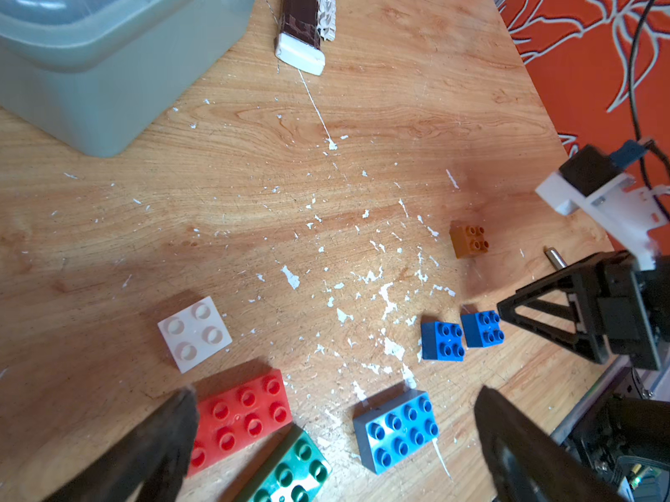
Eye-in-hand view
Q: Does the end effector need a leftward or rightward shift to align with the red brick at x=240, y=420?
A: left
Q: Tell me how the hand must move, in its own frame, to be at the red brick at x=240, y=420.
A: left 5.6 centimeters, down 8.0 centimeters and forward 4.5 centimeters
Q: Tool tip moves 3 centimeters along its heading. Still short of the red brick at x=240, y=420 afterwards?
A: yes
